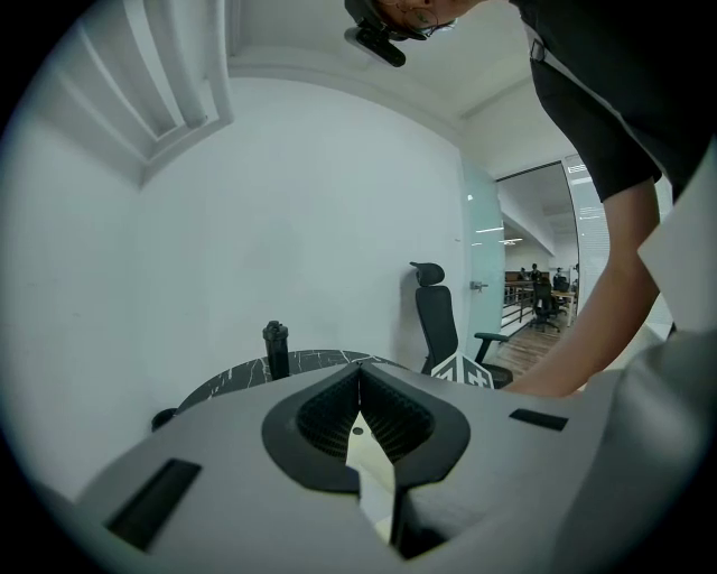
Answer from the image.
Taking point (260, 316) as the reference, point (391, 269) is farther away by 26 cm.
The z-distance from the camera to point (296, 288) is 88 cm.
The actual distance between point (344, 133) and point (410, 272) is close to 104 cm.
